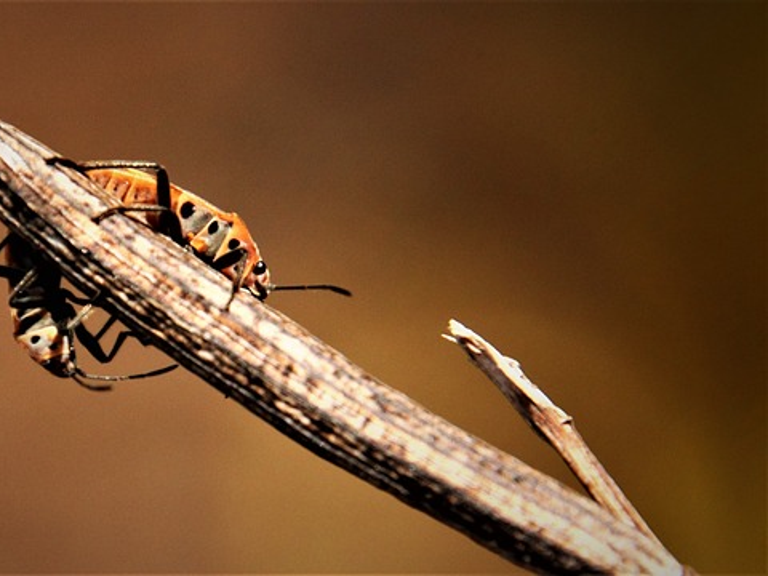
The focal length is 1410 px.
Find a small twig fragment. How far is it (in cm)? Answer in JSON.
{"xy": [548, 423], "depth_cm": 7.0}
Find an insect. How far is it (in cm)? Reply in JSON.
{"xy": [188, 221], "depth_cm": 7.8}
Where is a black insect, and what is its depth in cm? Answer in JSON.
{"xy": [53, 316], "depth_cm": 8.1}
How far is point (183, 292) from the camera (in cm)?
6.8
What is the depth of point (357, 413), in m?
0.066
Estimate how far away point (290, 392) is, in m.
0.066
